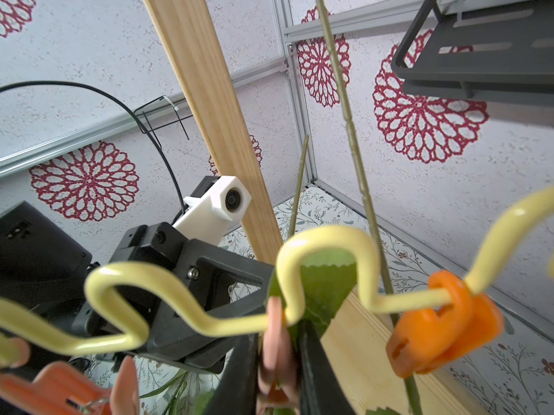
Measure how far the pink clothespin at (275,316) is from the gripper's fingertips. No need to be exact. About 2 centimeters
